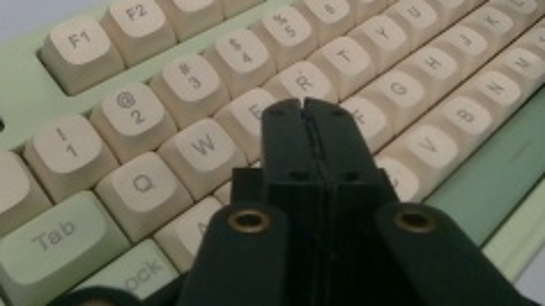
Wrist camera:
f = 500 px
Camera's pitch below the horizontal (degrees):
56
